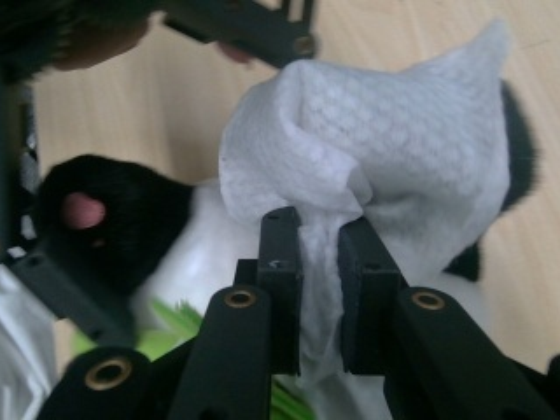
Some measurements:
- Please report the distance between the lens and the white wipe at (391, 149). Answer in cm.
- It's about 8 cm away.
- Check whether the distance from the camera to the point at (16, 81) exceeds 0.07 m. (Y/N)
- Y
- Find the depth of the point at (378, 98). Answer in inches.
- Somewhere near 3 in.
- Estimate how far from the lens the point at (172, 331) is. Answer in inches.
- It's 4 in away.
